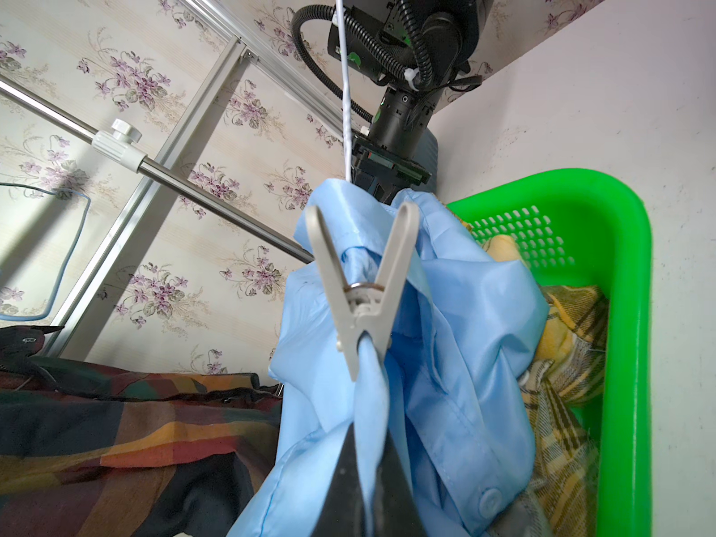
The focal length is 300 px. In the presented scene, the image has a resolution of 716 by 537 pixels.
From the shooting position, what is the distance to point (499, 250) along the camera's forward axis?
0.781 feet

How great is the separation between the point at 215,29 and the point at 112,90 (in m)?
0.25

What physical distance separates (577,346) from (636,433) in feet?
0.34

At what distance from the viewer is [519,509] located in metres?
0.14

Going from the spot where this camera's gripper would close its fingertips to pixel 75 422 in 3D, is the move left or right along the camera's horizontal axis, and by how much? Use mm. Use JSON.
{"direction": "left", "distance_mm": 252}

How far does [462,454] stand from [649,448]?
75 mm

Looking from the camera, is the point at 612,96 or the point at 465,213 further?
the point at 612,96

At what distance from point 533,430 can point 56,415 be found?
1.234 ft

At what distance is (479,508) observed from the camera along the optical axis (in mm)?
138

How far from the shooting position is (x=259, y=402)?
460 millimetres

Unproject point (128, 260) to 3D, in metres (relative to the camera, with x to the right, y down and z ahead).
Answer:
(-0.429, -0.015, 0.585)

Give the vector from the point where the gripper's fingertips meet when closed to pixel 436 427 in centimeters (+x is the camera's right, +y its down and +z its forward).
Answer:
(3.6, 2.7, 5.7)

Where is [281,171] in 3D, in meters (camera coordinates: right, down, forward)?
(-0.188, -0.226, 0.754)

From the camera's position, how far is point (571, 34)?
15.35 inches

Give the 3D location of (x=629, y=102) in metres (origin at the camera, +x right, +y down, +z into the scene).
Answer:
(0.271, -0.155, 0.286)

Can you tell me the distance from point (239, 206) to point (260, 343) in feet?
0.96

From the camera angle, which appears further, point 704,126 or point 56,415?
point 56,415

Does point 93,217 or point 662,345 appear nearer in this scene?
point 662,345

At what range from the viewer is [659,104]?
26.2cm

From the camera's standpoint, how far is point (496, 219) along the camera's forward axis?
25.4 centimetres

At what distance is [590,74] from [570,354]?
322mm

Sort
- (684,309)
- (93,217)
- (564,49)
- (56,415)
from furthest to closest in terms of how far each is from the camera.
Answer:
1. (93,217)
2. (564,49)
3. (56,415)
4. (684,309)

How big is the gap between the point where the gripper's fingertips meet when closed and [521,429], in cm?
11.2

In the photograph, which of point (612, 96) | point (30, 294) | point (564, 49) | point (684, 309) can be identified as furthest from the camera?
point (30, 294)

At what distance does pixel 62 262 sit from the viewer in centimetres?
54.3

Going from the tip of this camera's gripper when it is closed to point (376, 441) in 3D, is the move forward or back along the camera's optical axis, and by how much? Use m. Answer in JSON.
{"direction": "back", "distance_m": 0.022}

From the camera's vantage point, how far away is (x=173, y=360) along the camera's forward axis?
59.8cm
